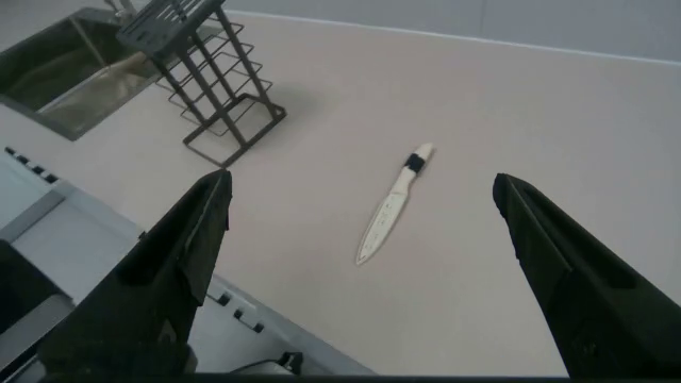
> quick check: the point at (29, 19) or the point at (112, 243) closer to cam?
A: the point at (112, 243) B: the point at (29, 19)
B
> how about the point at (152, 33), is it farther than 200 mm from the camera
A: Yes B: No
A
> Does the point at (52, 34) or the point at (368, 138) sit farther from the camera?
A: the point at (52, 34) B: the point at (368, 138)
A
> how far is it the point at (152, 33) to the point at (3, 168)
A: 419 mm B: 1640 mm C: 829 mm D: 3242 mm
B
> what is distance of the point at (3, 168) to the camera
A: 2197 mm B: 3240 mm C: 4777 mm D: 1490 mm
D
